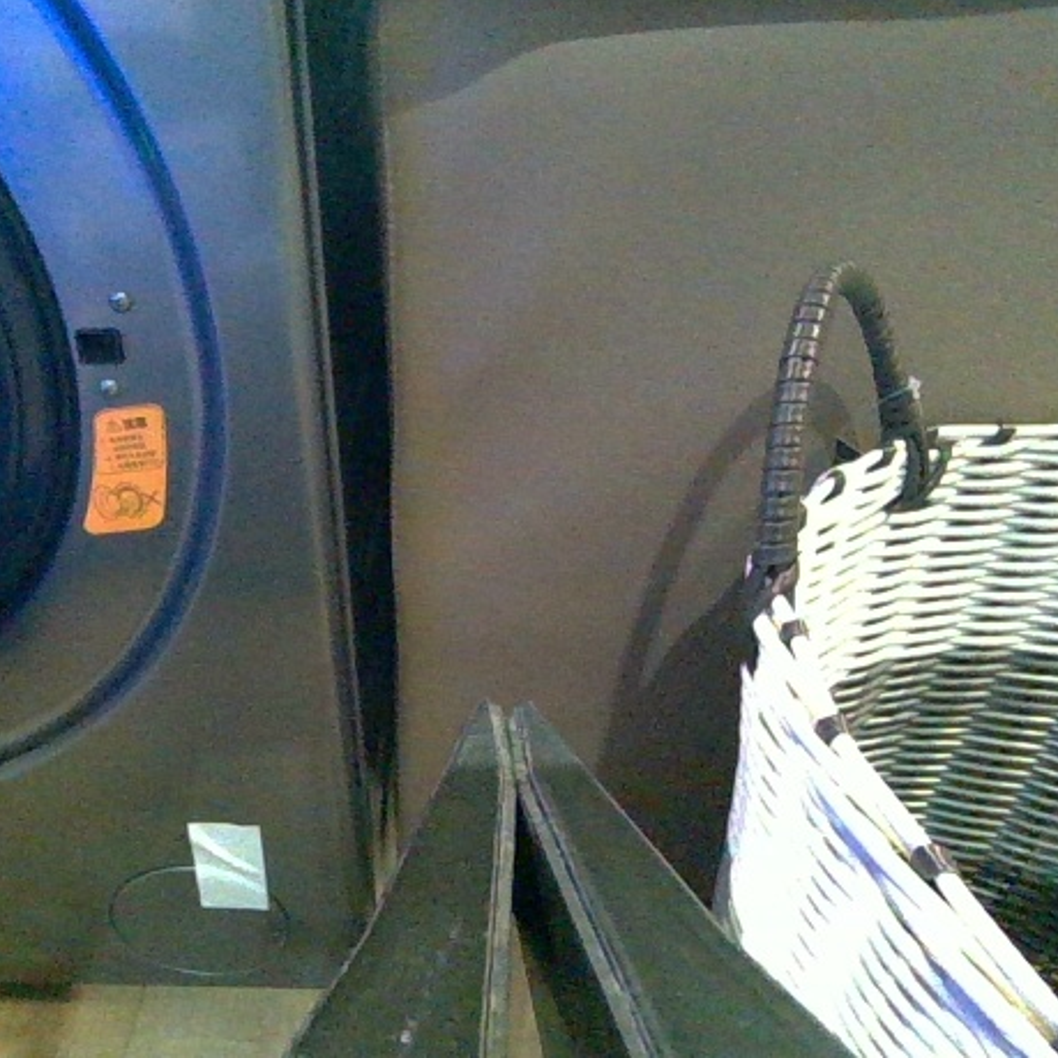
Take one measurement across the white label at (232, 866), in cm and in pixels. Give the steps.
True size ~ 4.0 cm
Edge pixels: (194, 866), (263, 866)
Size in the image = 263 - 194 = 69 px
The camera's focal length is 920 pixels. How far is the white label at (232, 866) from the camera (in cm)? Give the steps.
Distance = focal length * true size / size in the image = 920 * 4.0 / 69 = 53.3 cm
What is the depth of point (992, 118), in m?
0.323
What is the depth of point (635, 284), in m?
0.361
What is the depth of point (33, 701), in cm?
46.7
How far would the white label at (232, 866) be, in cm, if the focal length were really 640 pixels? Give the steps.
Distance = focal length * true size / size in the image = 640 * 4.0 / 69 = 37.1 cm
